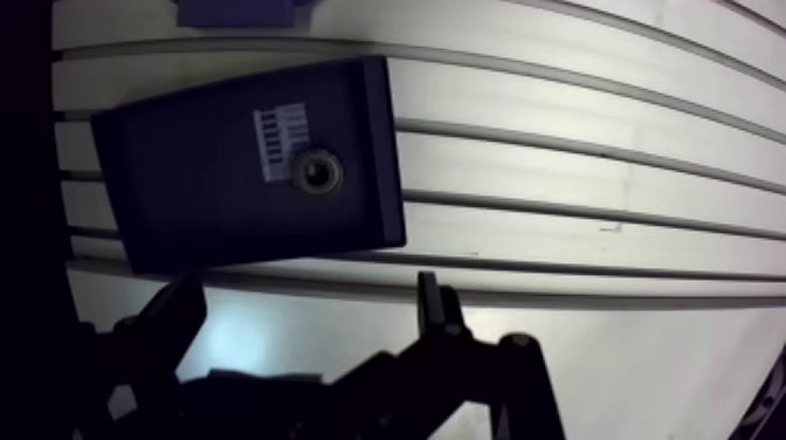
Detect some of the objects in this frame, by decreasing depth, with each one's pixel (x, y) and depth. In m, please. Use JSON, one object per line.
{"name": "purple plastic box", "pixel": [195, 178], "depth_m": 0.302}
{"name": "round metal ring", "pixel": [318, 172], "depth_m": 0.300}

